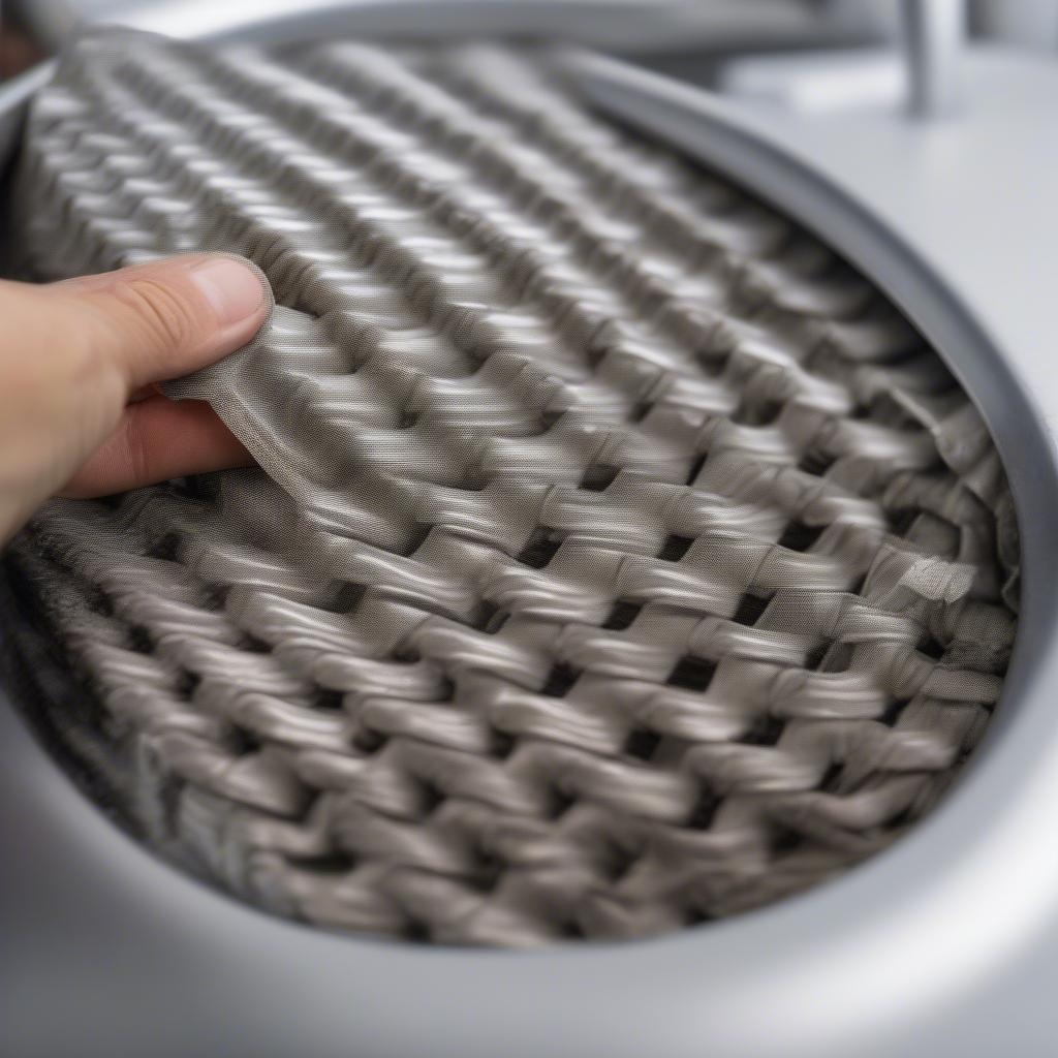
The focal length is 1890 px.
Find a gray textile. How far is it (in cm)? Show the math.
Location: (509, 509)
Endpoints: (28, 131), (909, 820)
Span in pixels = sqrt((909 - 28)^2 + (820 - 131)^2) = 1118 px
True span ≈ 26.0 cm
Depth = focal length * true span / span in pixels = 1890 * 26.0 / 1118 = 44.0 cm
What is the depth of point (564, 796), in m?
0.39
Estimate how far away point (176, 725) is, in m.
0.40
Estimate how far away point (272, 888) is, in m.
0.38
